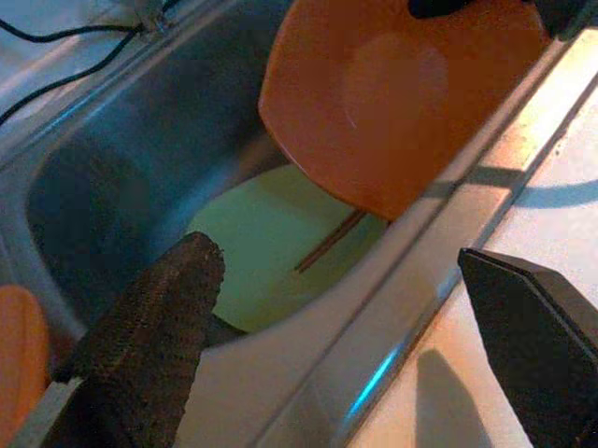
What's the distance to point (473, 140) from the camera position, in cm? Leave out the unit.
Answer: 16.0
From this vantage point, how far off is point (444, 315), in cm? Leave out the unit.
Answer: 12.5
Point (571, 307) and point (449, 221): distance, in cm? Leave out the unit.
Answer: 7.8
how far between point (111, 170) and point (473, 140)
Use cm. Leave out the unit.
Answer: 36.5
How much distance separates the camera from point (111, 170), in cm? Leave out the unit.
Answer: 39.9
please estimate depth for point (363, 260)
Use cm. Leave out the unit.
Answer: 14.9
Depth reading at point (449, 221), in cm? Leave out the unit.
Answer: 14.2
